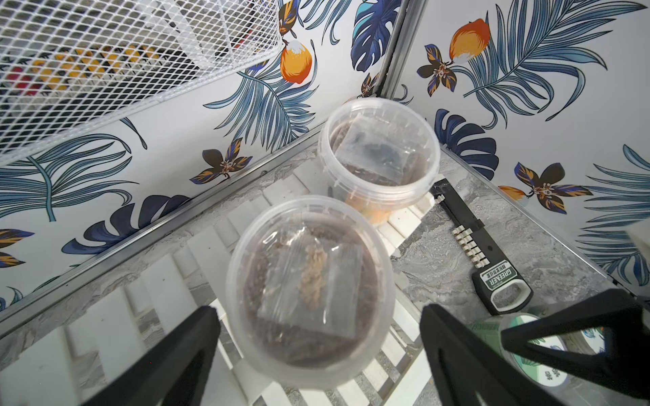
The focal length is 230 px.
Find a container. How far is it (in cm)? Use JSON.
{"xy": [377, 142], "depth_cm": 13.3}
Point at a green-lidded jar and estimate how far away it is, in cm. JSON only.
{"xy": [545, 375], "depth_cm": 29.7}
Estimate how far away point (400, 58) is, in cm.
62.8
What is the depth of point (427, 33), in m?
0.56
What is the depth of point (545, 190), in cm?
52.4
